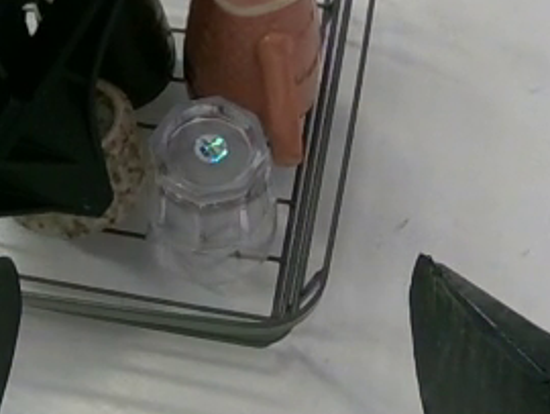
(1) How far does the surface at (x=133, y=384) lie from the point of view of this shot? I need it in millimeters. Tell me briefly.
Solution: The surface at (x=133, y=384) is at a depth of 373 mm.
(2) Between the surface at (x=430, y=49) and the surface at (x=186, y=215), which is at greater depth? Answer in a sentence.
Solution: Checking the surface at (x=430, y=49) against the surface at (x=186, y=215), the farther from the camera turns out to be the surface at (x=430, y=49).
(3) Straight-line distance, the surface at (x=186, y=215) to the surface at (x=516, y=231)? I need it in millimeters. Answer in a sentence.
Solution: The segment joining the surface at (x=186, y=215) and the surface at (x=516, y=231) has a length of 180 mm.
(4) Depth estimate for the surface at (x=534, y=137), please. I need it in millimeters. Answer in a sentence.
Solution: The surface at (x=534, y=137) appears at a camera distance of 439 mm.
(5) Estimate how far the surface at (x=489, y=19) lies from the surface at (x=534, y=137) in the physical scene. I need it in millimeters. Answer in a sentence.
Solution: Taking depth into account, the surface at (x=534, y=137) and the surface at (x=489, y=19) are 80 mm apart.
